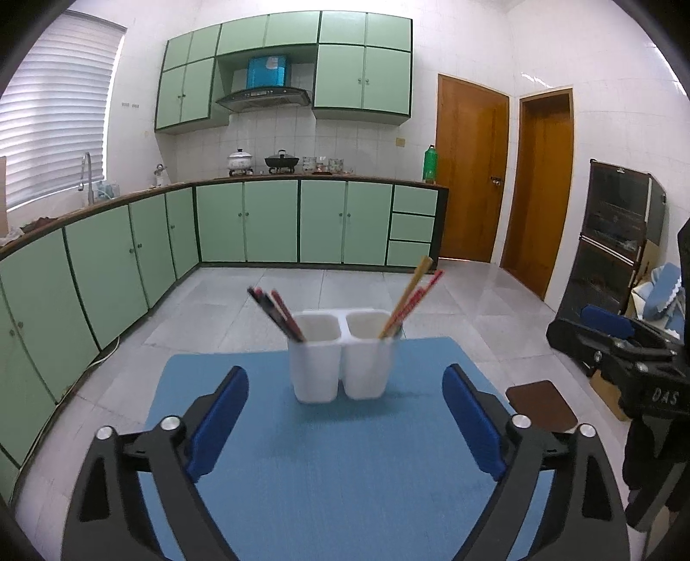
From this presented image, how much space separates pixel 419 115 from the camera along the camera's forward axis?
2.06m

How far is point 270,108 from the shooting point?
2.01 meters

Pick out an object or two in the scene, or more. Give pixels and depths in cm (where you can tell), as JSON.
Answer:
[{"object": "dark cabinet", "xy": [617, 242]}, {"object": "white two-compartment utensil holder", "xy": [343, 356], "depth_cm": 34.0}, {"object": "blue mat", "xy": [337, 475], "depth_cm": 26.7}, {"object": "brown stool", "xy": [541, 406], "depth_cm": 64.0}, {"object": "small table", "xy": [194, 385], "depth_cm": 37.3}]

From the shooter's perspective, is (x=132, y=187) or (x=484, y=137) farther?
(x=484, y=137)

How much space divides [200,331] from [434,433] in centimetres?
137.1

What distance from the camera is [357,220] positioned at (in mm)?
2035

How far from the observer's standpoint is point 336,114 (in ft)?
6.15

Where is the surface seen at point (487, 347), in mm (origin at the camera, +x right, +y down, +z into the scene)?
(817, 306, 1326)

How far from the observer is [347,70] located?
1.54 m

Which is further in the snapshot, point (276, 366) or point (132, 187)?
point (132, 187)

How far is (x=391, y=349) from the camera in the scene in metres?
0.34

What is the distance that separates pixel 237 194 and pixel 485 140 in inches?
98.07

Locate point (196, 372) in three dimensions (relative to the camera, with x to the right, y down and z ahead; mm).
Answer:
(-262, 139, 400)

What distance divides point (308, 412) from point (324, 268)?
1.91 meters

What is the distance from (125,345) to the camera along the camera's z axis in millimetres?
1099

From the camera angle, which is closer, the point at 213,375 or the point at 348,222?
the point at 213,375

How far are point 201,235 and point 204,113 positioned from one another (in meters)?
1.11

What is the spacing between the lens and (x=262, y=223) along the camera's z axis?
203.0 cm
